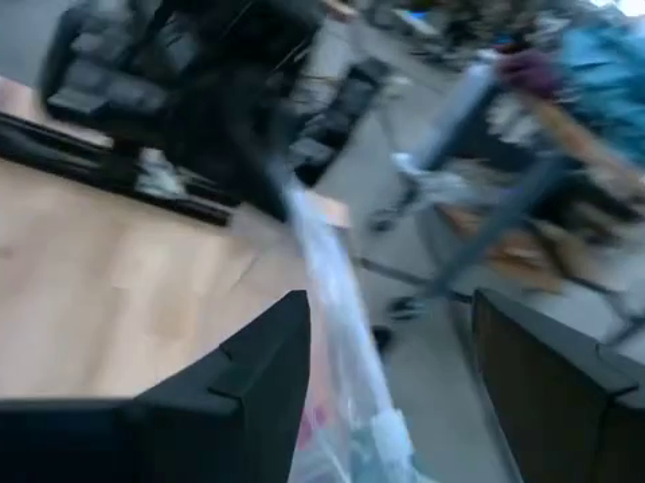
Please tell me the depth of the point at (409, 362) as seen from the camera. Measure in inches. 67.9
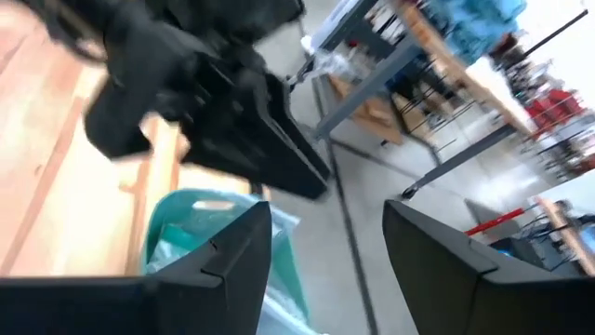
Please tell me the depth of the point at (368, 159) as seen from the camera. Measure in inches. 98.1
